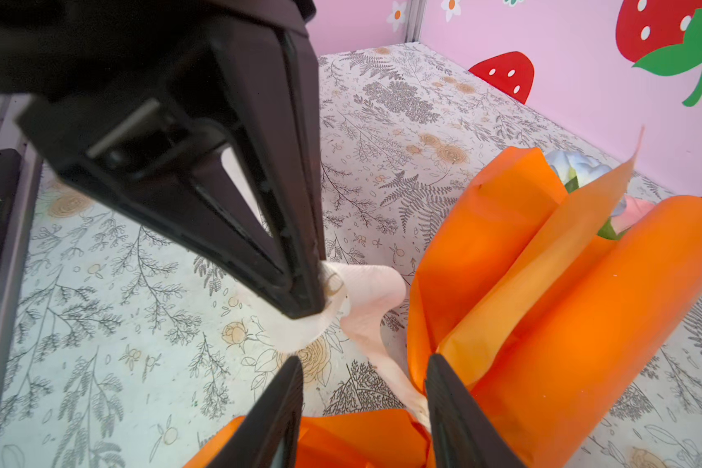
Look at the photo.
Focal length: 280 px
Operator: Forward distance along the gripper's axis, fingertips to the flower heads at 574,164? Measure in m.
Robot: 0.204
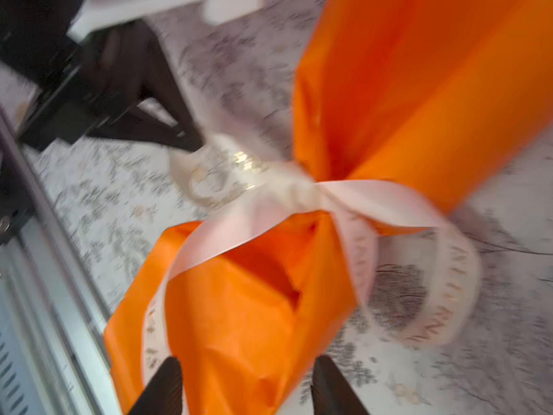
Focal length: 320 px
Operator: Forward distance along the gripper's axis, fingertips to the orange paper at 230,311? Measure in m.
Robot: 0.083
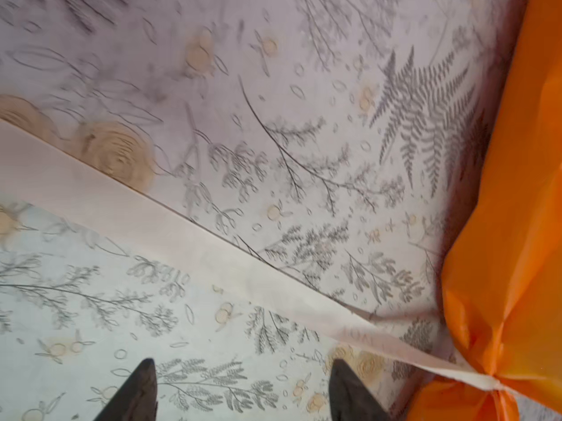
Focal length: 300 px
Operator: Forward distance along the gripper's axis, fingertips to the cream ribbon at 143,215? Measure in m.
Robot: 0.077
